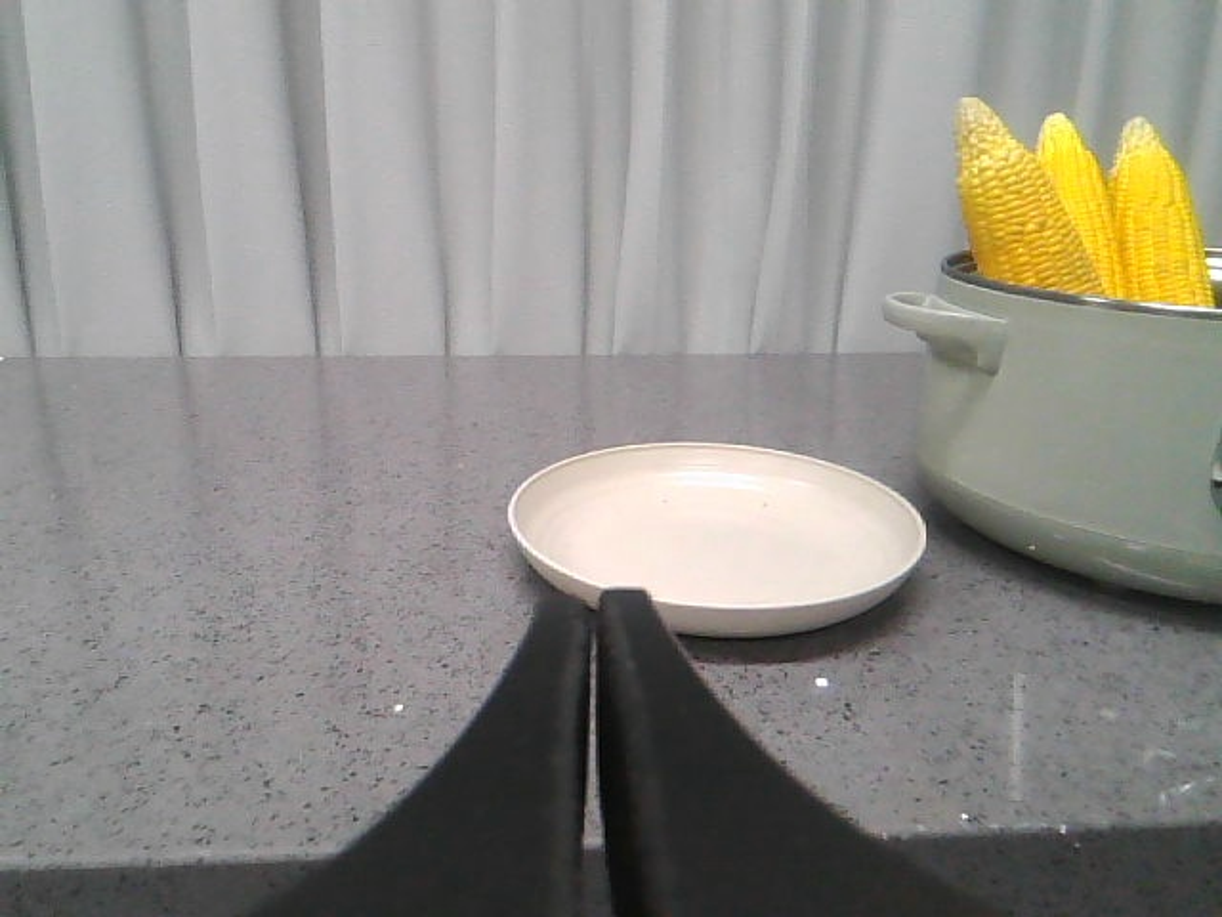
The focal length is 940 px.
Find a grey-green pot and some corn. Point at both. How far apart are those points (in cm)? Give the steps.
Grey-green pot: pixel (1072, 440), depth ≈ 41.1 cm
Corn: pixel (1152, 199), depth ≈ 53.6 cm
Offset across the image ≈ 17.1 cm
Depth offset = 53.6 - 41.1 = 12.5 cm
Total distance = √(offset across the image² + depth offset²) = √(17.1² + 12.5²) = 21.2 cm
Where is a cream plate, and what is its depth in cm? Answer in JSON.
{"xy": [749, 543], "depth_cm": 47.0}
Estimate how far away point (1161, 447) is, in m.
0.388
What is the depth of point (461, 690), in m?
0.358
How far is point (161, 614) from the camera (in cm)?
41.5
